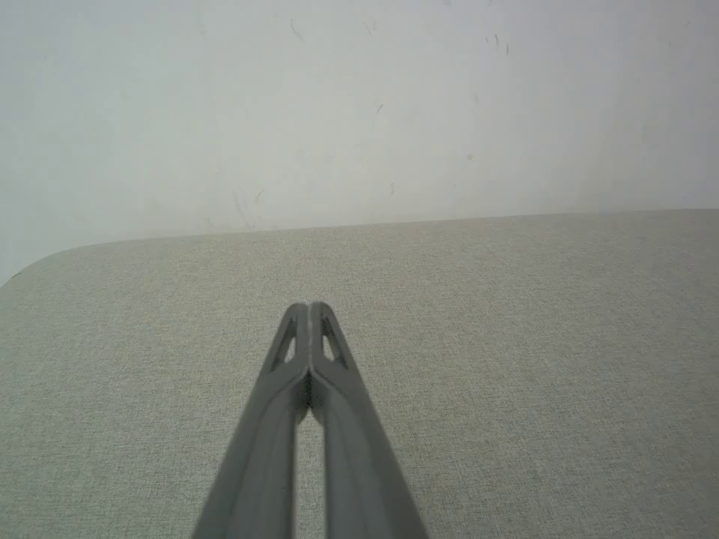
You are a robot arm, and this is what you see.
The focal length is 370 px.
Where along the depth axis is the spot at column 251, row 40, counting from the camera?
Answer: 0.472 meters
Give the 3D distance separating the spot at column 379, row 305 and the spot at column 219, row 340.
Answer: 0.140 meters
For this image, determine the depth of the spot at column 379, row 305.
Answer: 0.329 meters
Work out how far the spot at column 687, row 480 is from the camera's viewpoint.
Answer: 0.221 meters
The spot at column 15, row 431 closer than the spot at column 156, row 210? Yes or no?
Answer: yes
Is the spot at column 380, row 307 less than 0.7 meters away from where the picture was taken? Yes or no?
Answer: yes
